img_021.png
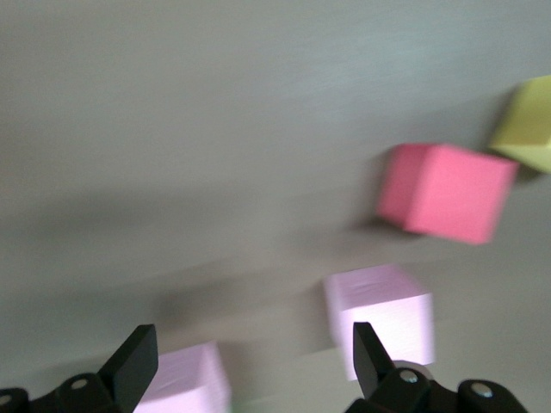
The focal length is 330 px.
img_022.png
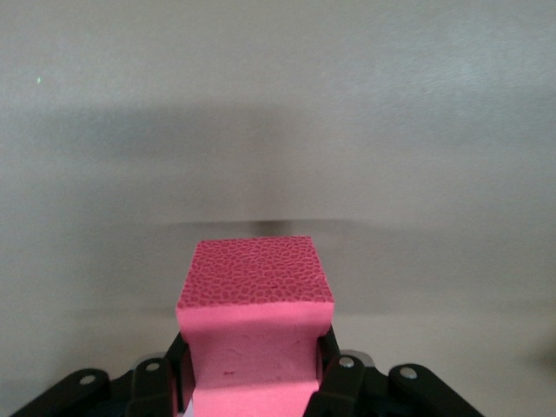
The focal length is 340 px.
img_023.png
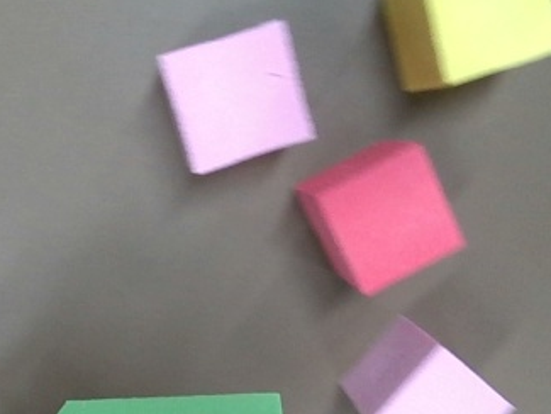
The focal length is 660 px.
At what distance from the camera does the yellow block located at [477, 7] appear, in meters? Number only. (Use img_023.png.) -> 0.350
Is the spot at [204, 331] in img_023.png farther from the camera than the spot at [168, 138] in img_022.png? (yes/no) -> Yes
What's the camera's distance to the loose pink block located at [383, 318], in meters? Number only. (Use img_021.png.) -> 0.245
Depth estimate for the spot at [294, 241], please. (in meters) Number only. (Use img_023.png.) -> 0.407
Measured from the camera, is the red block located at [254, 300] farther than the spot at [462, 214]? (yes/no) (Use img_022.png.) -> No
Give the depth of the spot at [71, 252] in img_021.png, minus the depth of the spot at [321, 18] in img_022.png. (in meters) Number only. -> 0.090
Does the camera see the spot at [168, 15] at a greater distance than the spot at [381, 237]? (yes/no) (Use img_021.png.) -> No
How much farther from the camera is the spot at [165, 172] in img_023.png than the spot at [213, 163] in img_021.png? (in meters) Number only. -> 0.116
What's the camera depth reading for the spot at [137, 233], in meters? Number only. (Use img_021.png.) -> 0.276
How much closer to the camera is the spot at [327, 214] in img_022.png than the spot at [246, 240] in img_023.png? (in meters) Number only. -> 0.185
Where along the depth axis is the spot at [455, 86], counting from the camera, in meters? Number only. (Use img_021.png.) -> 0.277
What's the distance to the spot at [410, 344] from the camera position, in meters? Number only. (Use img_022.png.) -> 0.243
